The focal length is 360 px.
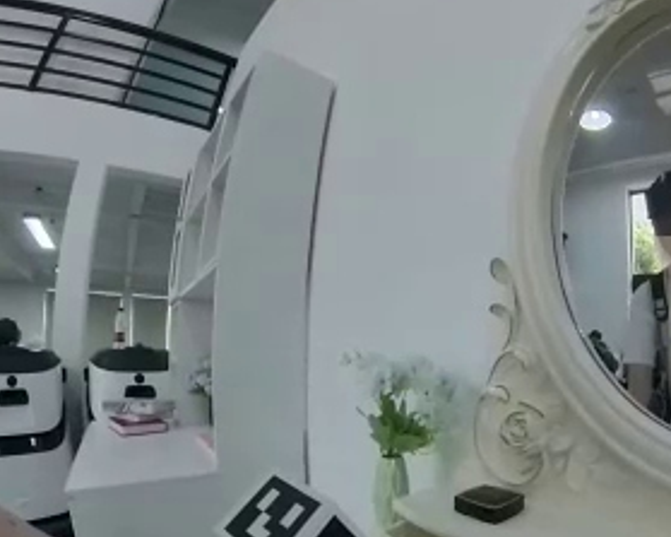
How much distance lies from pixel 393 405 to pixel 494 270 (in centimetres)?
23.5

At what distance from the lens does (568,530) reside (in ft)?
0.825

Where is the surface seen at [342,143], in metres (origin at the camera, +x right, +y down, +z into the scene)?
(0.008, -0.348, 1.081)

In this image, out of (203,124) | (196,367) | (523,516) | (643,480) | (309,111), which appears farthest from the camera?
(203,124)

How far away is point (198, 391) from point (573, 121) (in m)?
1.513

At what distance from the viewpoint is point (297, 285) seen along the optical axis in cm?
107.9

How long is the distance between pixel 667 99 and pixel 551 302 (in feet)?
1.018

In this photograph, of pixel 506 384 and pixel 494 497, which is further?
pixel 506 384

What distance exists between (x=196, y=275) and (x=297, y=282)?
16.63 inches

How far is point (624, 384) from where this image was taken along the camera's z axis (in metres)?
0.291

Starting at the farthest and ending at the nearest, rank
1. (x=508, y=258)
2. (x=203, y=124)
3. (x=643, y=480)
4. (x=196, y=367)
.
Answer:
(x=203, y=124) > (x=196, y=367) > (x=508, y=258) > (x=643, y=480)

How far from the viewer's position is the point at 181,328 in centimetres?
155.6

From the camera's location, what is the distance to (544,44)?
0.502 metres

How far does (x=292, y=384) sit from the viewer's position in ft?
3.311

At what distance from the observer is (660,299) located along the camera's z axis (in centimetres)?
28.7

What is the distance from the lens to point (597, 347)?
33.3 cm

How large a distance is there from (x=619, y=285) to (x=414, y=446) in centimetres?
35.4

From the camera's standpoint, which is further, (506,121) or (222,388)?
(222,388)

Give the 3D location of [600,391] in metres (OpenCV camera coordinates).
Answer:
(0.272, 0.120, 0.296)

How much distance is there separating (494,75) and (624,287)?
17.39 inches

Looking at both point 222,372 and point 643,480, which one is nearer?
point 643,480

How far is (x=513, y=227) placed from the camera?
453 mm

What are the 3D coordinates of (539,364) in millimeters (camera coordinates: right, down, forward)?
(240, 109, 377)
